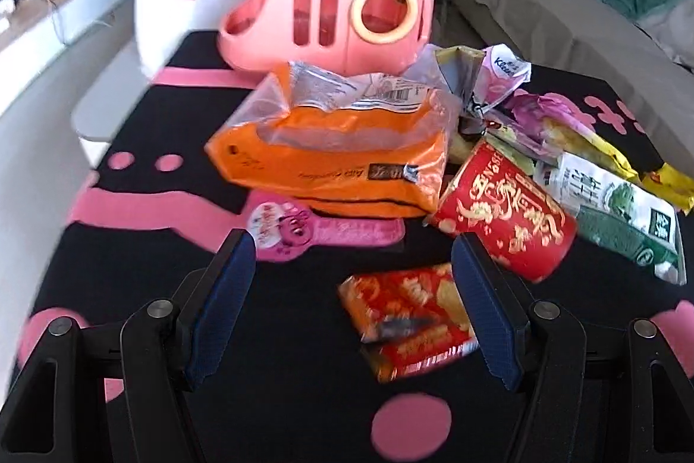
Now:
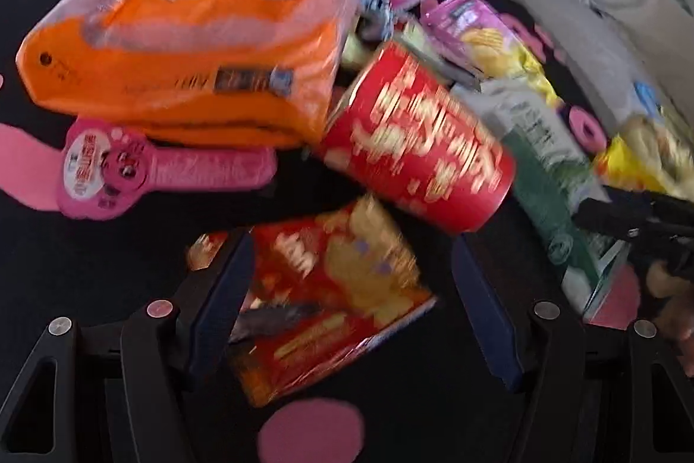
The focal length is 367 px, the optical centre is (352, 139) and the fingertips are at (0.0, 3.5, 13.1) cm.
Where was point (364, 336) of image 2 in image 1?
[461, 340]
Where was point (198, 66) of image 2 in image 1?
[354, 162]
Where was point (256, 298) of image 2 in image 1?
[385, 315]
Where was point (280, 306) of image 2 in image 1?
[402, 321]
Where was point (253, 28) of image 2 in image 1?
[388, 136]
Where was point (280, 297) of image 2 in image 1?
[402, 316]
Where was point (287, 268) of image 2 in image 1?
[410, 299]
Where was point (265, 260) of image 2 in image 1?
[394, 292]
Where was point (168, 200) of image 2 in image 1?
[325, 252]
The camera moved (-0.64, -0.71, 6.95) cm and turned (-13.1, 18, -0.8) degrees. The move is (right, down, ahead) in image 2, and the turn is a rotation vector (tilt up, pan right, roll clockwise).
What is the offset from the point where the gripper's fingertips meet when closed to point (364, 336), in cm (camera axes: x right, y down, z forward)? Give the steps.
Match in image 1: (461, 340)
Lens distortion: too large to triangulate
Depth ≈ 11.6 cm
Right of the camera ≈ 0.4 cm
Down from the camera ≈ 6.9 cm
Offset = (right, down, depth) − fingertips = (0.4, 6.9, 11.6) − (0.0, 3.5, 13.1) = (0.4, 3.4, -1.5) cm
Between the fingers? no
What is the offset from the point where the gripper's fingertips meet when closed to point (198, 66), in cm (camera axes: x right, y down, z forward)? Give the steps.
Match in image 1: (354, 162)
Lens distortion: too large to triangulate
Depth ≈ 12.3 cm
Right of the camera ≈ -5.6 cm
Down from the camera ≈ -2.6 cm
Offset = (right, down, depth) − fingertips = (-5.6, -2.6, 12.3) − (0.0, 3.5, 13.1) = (-5.6, -6.1, -0.8) cm
Between the fingers? no
